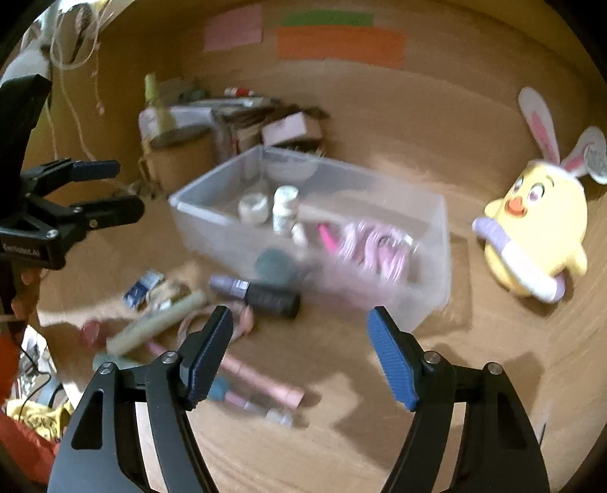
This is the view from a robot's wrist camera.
- Please determine how far apart the white bottle at x=285, y=208 and the dark-capped lilac bottle at x=253, y=293 are. Measure in cm.
= 10.5
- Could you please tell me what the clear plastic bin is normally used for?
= It is normally used for storing and organizing small items.
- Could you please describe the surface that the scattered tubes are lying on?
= They are lying on a light brown, wood-look tabletop.
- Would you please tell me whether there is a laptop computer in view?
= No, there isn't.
- What depth would a depth sensor at the camera report for the white jar at x=252, y=206, in cm?
= 29.7
